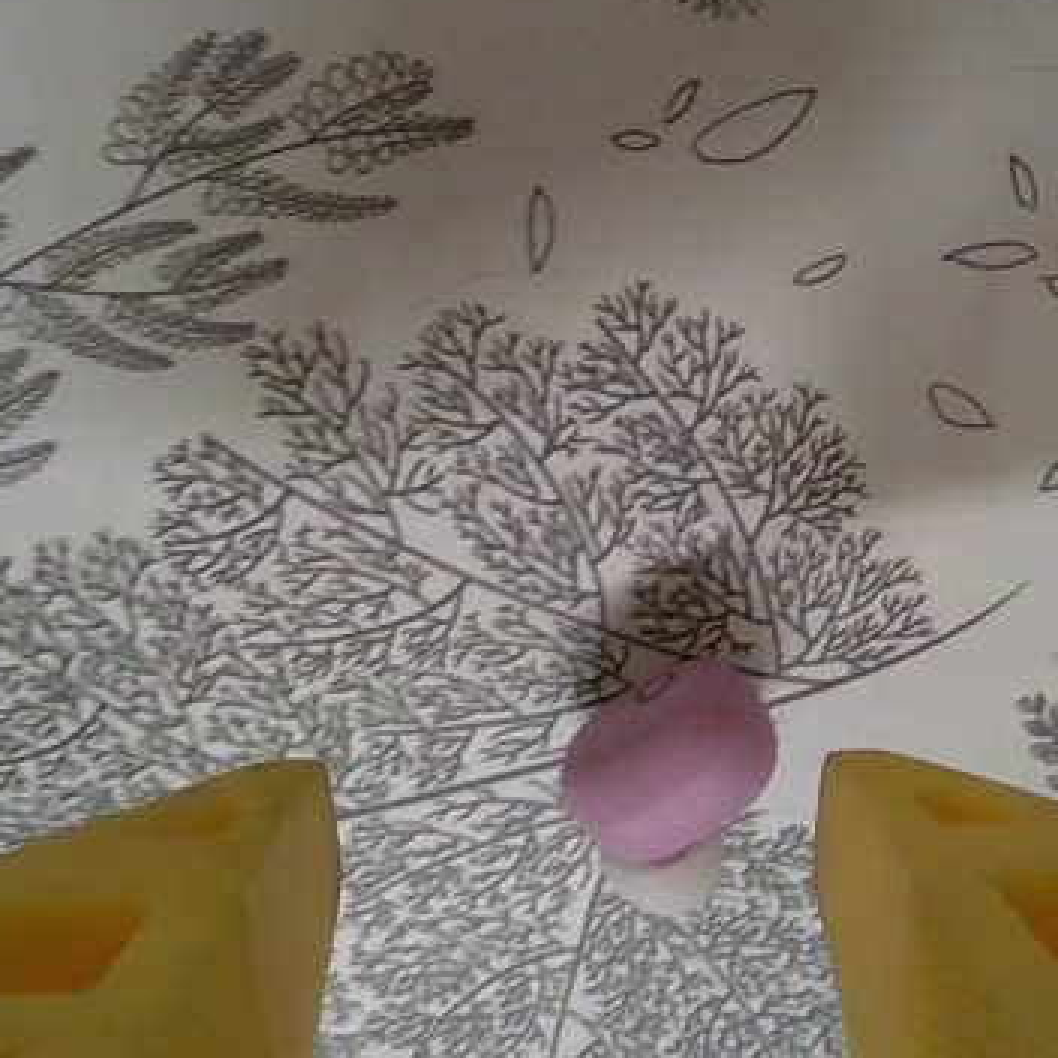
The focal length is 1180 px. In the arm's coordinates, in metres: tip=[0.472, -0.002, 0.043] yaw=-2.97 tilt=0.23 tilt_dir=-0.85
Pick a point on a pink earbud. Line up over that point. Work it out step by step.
Pink earbud: pixel (665, 761)
Going straight down, the gripper lands at: (604, 653)
Offset right in the image ≈ 0.006 m
Offset up in the image ≈ -0.005 m
Image right, in the arm's axes = (cos(yaw), sin(yaw)) = (cos(-2.97), sin(-2.97)) = (-0.985, -0.171)
Image up, in the arm's axes = (-sin(yaw), cos(yaw)) = (0.171, -0.985)
Move = offset right × image right + offset up × image up = 0.006 × (-0.985, -0.171) + (-0.005) × (0.171, -0.985) = (-0.007, 0.004) m
New position = tip + move = (0.472, -0.002) + (-0.007, 0.004) = (0.465, 0.002) m
Distance to move = √((-0.007)² + 0.004²) = 0.008 m
Lined up before moving (within 0.02 m)? 0.008 < 0.02, so yes
